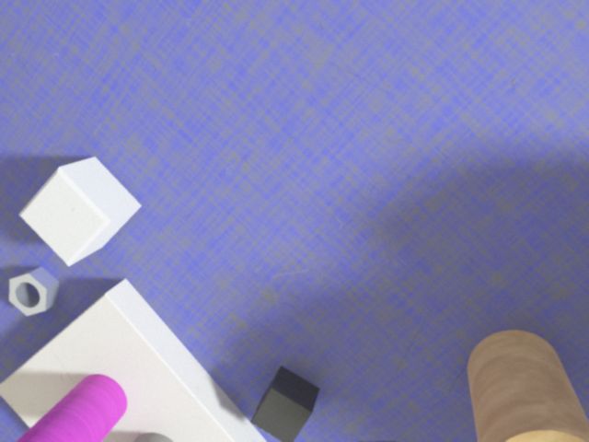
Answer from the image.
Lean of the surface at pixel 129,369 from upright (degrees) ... 90
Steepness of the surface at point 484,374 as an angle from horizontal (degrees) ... 90
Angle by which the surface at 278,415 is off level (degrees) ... 0
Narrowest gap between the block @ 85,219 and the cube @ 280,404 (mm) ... 80
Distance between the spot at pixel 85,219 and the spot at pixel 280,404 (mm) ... 93
